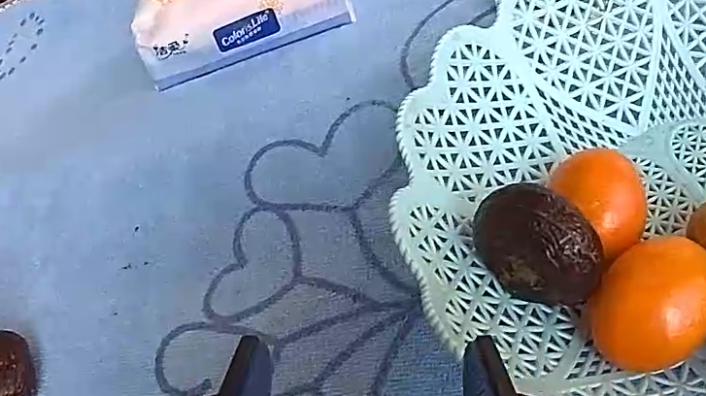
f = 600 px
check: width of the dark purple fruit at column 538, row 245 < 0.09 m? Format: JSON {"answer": true}
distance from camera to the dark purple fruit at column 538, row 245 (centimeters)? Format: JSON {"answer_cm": 15.8}
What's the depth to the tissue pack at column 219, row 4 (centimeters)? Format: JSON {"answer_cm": 31.8}
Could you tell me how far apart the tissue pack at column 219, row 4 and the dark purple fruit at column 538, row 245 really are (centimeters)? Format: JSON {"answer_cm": 24.0}
